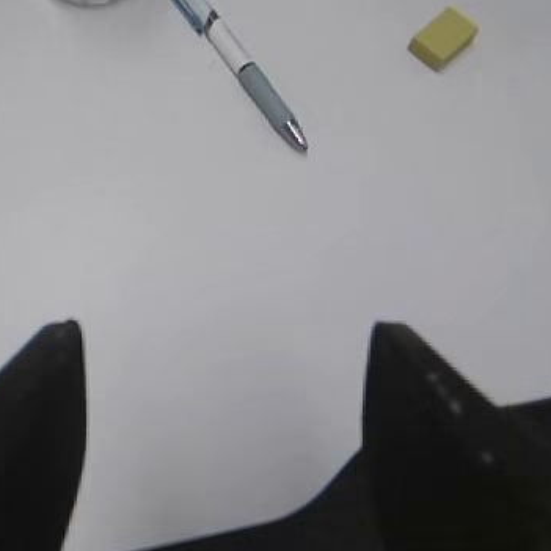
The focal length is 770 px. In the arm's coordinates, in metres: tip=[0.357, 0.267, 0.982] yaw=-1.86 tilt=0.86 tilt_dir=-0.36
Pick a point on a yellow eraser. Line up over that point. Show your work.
Yellow eraser: pixel (451, 30)
Spot straight below the gripper: (171, 512)
Offset right in the image ≈ 0.145 m
Offset up in the image ≈ 0.240 m
Image right, in the arm's axes = (cos(yaw), sin(yaw)) = (cos(-1.86), sin(-1.86)) = (-0.285, -0.958)
Image up, in the arm's axes = (-sin(yaw), cos(yaw)) = (0.958, -0.285)
Move = offset right * image right + offset up * image up = 0.145 * (-0.285, -0.958) + 0.240 * (0.958, -0.285) = (0.189, -0.207) m
Goal = tip + move = (0.357, 0.267) + (0.189, -0.207) = (0.546, 0.060) m
Length of the move = sqrt(0.189^2 + (-0.207)^2) = 0.280 m
Already lined up (within 0.02 m)? 0.280 >= 0.02, so no
